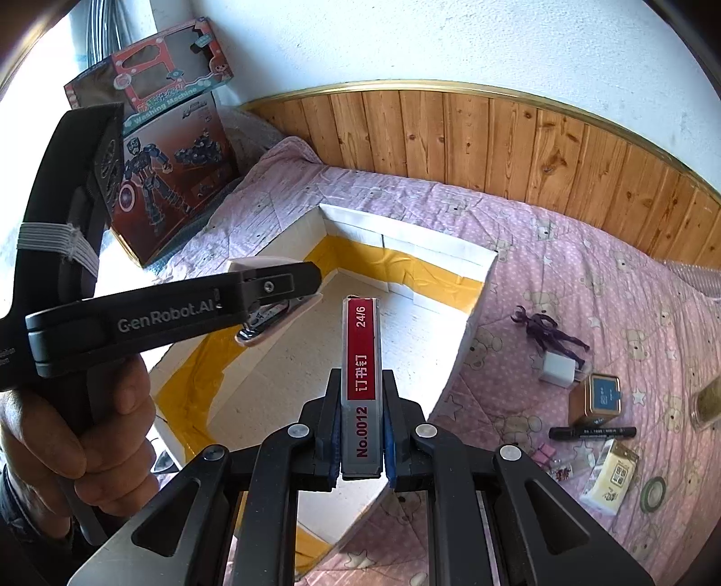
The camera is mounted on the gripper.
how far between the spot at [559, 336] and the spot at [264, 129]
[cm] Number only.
83.8
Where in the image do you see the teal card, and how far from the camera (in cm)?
teal card not visible
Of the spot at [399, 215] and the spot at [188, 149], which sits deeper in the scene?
spot at [188, 149]
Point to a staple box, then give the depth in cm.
[362, 383], 9.6 cm
